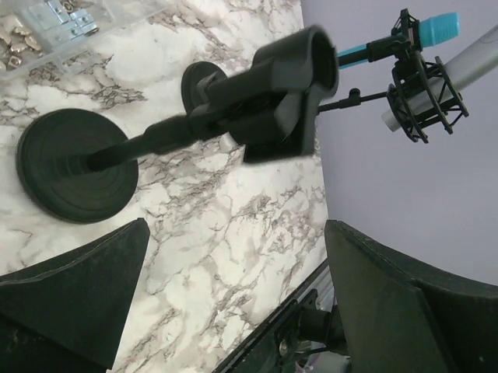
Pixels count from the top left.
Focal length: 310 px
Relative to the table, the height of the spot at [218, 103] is 0.199 m.
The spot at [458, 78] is 0.311 m above the table.
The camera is 0.300 m above the table.
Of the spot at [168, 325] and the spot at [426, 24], the spot at [168, 325] is lower.
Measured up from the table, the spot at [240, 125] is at 0.209 m.
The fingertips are 0.210 m off the table.
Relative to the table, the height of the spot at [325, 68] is 0.239 m.
